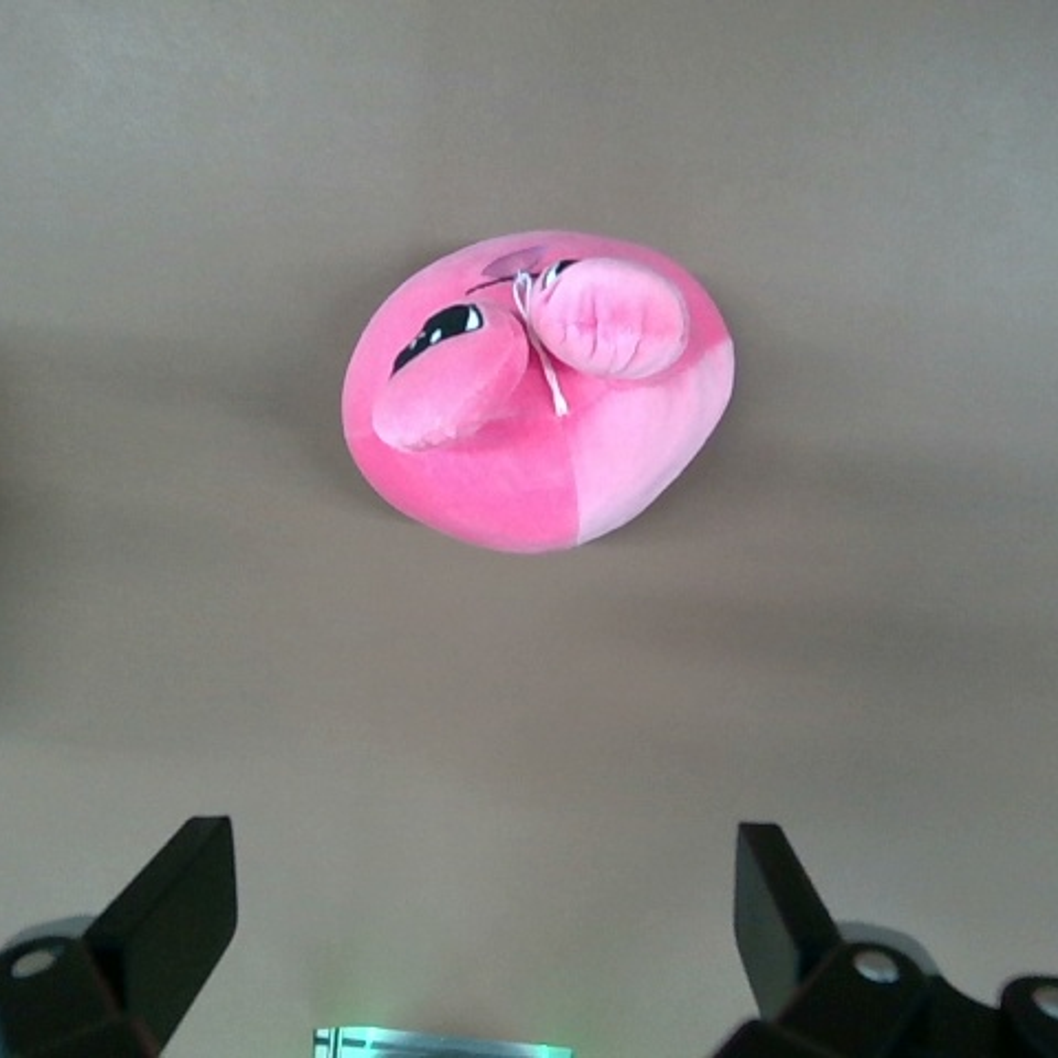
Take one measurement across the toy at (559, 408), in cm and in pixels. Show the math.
True size ≈ 14.1 cm
Edge pixels: (422, 271), (651, 500)
Size in the image = √((651 - 422)² + (500 - 271)²) = 324 px
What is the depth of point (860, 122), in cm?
43.0
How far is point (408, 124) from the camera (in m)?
0.43
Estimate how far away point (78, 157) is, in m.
0.43
